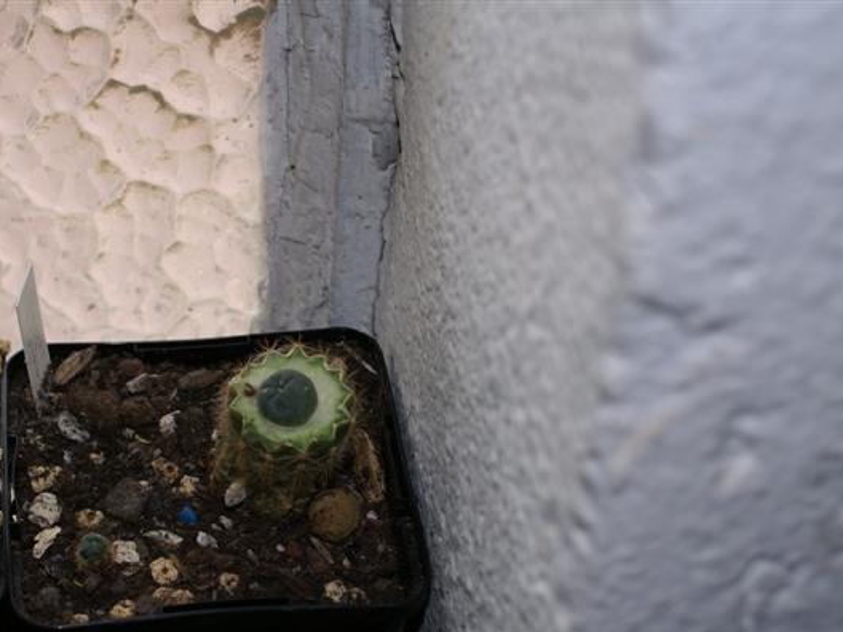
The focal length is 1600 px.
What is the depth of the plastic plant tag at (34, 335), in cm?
39.9
